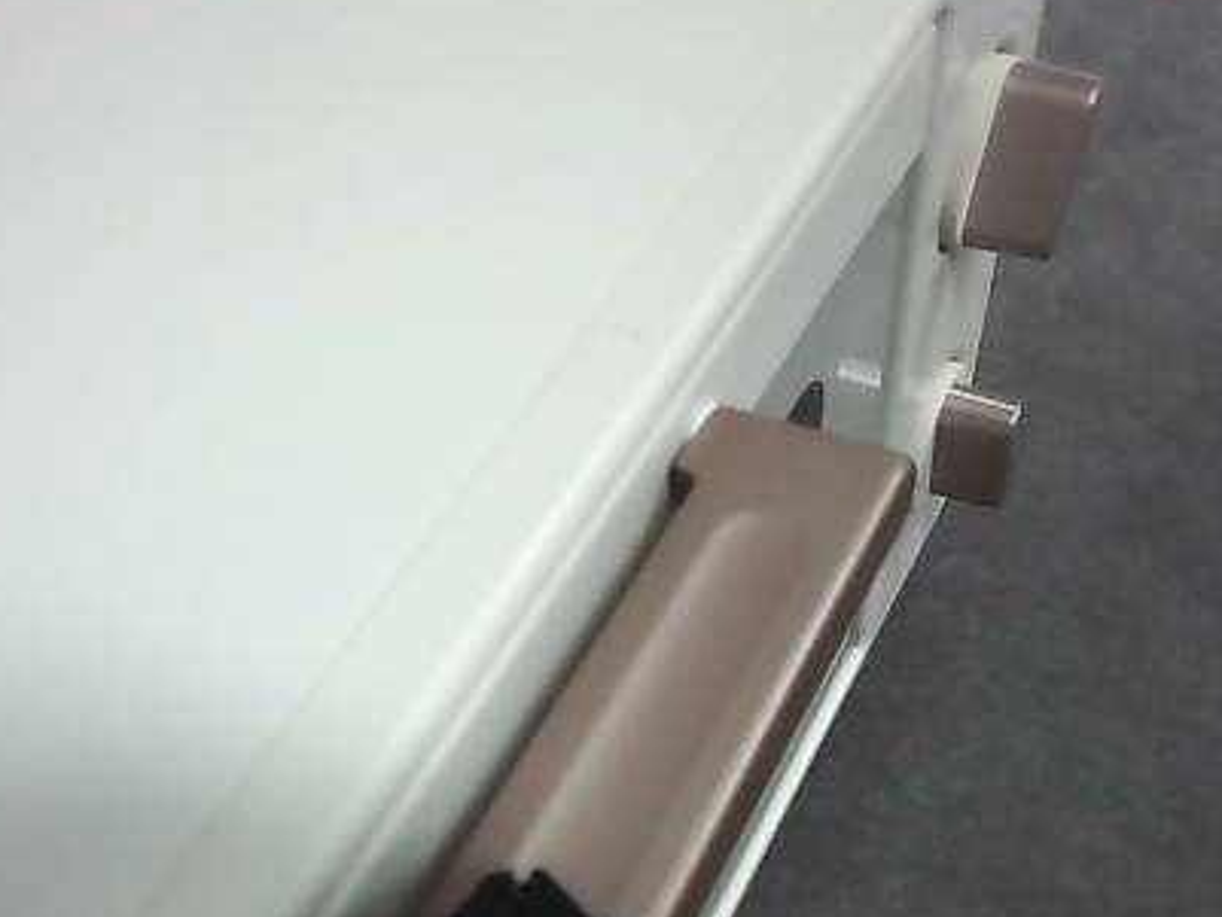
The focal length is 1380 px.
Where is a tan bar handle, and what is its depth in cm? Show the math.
Pixel: (638, 778)
Edge pixels: (585, 656), (776, 758)
Size in pixels = √((776 - 585)² + (758 - 656)²) = 217 px
True size ≈ 2.5 cm
Distance from the camera = focal length · true size / size in pixels = 1380 · 2.5 / 217 = 15.9 cm
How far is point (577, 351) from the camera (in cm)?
17.1
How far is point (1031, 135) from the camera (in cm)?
24.9
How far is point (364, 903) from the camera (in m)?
0.141
